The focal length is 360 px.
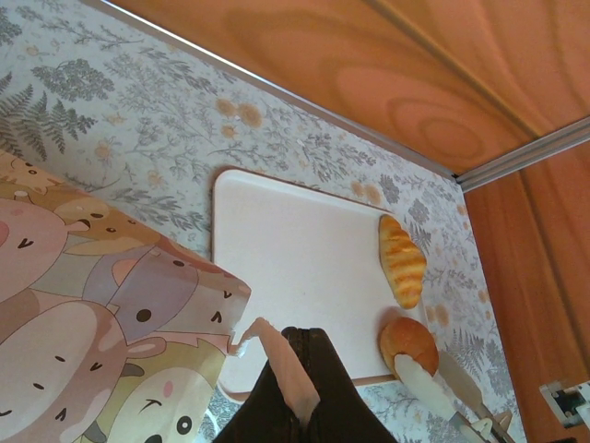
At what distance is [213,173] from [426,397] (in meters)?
0.385

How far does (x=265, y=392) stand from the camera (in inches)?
2.45

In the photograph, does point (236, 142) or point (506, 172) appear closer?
point (236, 142)

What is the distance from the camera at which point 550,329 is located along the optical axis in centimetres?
72.0

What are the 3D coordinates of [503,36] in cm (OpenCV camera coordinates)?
(32.6, -28.8, 55.7)

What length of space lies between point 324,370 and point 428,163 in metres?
0.836

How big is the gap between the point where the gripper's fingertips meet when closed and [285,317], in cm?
35.2

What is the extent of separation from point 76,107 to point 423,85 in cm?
54.9

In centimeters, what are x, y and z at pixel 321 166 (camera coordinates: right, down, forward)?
(4.2, -8.7, 58.4)

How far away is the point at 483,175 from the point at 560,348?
414 mm

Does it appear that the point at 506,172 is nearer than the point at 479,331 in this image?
No

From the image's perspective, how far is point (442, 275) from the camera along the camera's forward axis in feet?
2.268

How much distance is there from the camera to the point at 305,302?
46.4 cm

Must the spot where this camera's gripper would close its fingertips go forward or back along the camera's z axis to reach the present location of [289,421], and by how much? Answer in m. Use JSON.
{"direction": "back", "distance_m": 0.040}

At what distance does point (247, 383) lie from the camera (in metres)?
0.378

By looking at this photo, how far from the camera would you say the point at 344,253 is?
21.33 inches

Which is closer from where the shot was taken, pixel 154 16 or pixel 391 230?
pixel 154 16

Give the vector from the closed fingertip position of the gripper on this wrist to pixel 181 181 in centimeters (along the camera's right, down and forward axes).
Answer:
(-13.5, -7.8, 32.2)

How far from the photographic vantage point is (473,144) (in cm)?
82.1

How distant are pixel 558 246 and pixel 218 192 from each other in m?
0.720

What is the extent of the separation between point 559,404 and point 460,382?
14.3 cm

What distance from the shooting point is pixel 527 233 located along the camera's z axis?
0.800m

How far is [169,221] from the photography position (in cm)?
39.1

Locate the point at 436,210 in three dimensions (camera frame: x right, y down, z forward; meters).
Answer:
(0.302, -0.021, 0.769)

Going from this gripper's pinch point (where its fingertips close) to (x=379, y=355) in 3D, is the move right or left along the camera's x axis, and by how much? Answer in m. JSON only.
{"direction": "right", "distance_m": 0.117}

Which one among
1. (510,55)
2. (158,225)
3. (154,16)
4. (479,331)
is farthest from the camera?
(479,331)

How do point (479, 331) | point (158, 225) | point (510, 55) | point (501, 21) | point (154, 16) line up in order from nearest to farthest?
point (158, 225) < point (154, 16) < point (501, 21) < point (510, 55) < point (479, 331)
